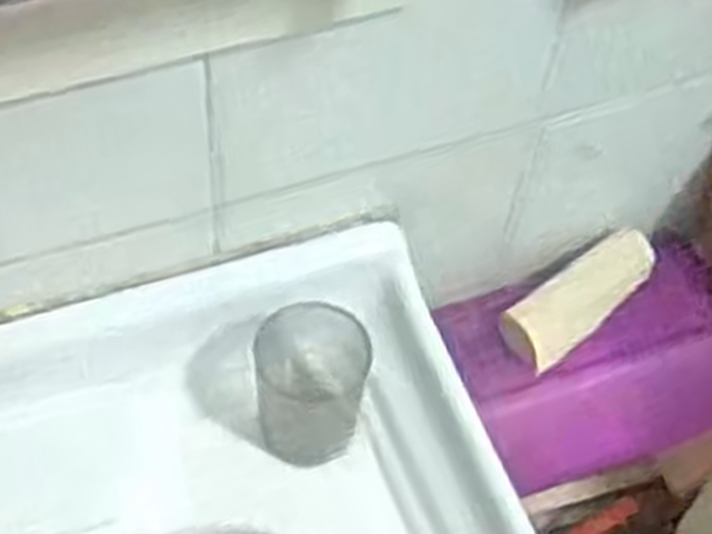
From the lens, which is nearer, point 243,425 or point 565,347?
point 243,425

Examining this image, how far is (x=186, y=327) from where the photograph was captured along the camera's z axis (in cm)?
78.7

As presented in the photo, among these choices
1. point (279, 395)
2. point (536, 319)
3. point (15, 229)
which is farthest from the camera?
point (536, 319)

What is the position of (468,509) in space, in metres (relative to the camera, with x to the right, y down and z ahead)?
(0.063, 0.135, 0.721)

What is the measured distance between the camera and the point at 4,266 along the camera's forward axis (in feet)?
2.333

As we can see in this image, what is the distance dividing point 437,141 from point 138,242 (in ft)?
0.628

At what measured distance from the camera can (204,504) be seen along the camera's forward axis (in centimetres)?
77.8

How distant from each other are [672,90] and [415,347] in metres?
0.230

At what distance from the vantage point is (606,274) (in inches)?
34.97

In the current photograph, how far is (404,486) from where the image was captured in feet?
2.458

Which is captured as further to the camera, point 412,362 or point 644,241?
point 644,241

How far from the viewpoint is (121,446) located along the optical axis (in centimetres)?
78.3

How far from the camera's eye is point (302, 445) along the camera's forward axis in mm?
772

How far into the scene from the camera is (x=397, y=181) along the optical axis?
810 mm

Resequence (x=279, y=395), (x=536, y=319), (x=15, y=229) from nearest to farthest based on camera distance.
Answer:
(x=15, y=229) → (x=279, y=395) → (x=536, y=319)

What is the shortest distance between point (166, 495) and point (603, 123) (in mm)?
353

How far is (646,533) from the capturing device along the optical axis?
4.187 feet

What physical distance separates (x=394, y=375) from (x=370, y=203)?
119 mm

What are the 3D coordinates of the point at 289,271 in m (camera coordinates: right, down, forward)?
(-0.040, 0.003, 0.790)

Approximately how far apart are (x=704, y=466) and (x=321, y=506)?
1.873 ft

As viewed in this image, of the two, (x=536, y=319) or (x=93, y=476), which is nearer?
(x=93, y=476)

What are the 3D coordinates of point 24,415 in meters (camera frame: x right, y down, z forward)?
(-0.197, 0.088, 0.776)

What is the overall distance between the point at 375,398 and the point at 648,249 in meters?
0.243
